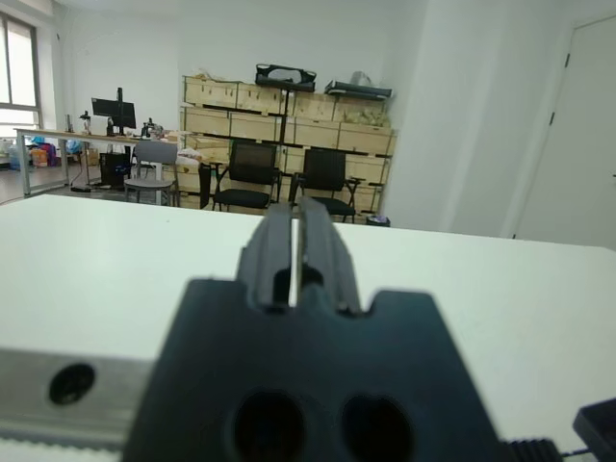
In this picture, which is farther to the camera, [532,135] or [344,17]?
[344,17]

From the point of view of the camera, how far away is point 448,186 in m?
2.556

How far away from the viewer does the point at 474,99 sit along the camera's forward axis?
93.57 inches

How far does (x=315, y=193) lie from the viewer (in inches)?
110.57

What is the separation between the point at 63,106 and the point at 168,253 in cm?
450.3

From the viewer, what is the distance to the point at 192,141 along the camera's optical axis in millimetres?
2952

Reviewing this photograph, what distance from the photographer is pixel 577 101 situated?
1960 mm

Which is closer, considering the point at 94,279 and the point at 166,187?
the point at 94,279

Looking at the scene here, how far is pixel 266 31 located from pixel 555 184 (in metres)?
3.023

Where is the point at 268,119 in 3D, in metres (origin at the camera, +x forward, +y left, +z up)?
(2.906, 0.261, 1.161)

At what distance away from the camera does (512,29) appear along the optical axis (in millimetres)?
2197

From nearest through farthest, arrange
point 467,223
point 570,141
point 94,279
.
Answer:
point 94,279, point 570,141, point 467,223

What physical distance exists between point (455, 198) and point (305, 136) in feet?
5.002

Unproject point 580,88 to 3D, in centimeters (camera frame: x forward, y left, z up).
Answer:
(194.5, -206.4, 104.3)

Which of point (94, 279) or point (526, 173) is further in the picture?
point (526, 173)

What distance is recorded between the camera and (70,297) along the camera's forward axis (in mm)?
283

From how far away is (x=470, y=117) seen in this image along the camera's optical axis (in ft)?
7.910

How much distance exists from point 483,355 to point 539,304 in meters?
0.192

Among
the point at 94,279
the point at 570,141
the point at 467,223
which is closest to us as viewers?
the point at 94,279

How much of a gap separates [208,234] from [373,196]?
2.611 m

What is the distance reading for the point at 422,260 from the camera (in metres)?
0.499

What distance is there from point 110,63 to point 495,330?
4.492m

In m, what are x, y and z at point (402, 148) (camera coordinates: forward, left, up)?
(2.578, -0.994, 0.768)
